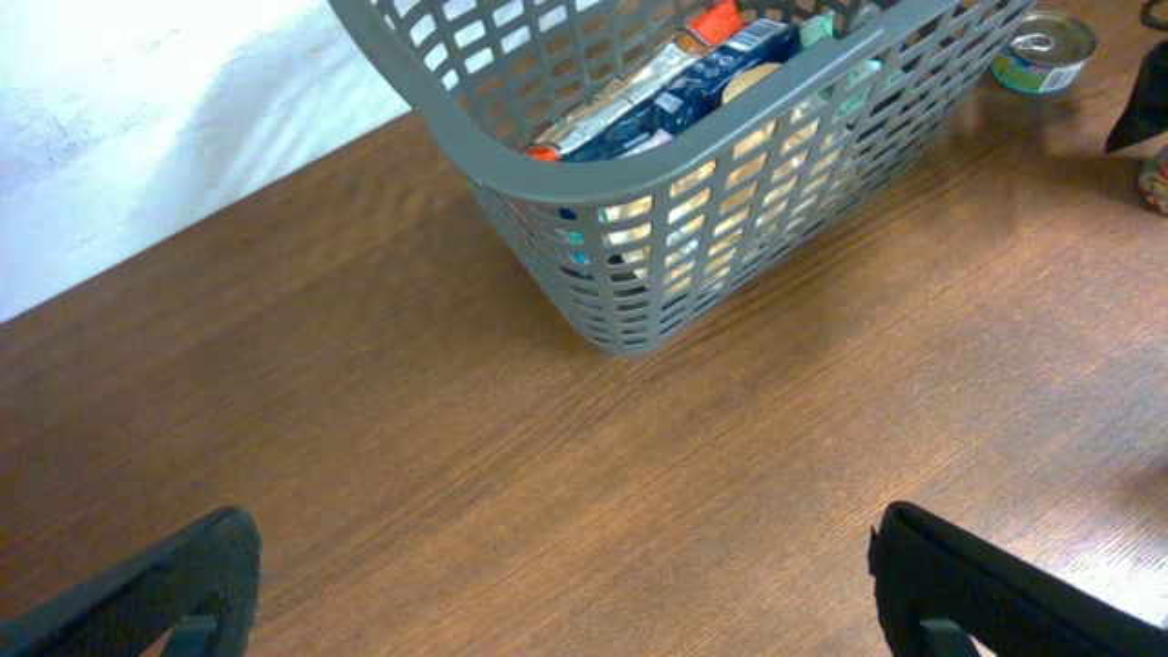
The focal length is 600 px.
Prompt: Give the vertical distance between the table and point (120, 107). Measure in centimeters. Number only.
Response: 13.3

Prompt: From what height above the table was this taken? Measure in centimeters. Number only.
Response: 44.8

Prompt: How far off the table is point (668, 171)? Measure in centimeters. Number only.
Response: 27.2

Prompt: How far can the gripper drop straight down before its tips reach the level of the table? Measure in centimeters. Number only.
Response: 34.8

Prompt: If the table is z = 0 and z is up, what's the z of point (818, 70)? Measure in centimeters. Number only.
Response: 27.3

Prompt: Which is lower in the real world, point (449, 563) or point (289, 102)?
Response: point (449, 563)

